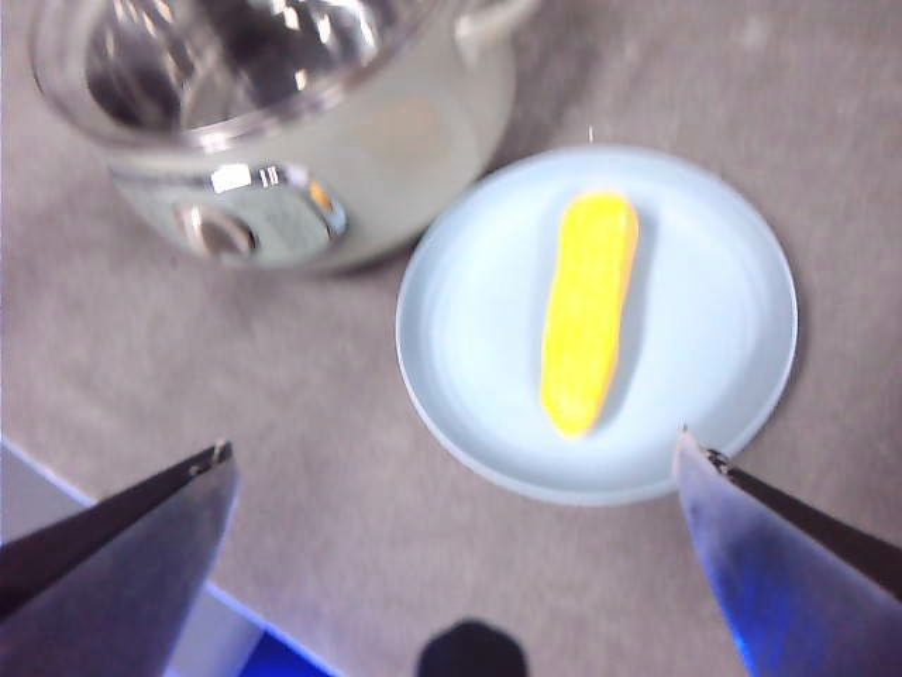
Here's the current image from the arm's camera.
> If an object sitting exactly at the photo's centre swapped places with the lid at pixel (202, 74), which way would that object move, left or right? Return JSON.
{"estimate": "left"}
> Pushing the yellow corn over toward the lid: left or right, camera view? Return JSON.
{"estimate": "left"}
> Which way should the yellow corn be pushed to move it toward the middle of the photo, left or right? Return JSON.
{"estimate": "left"}
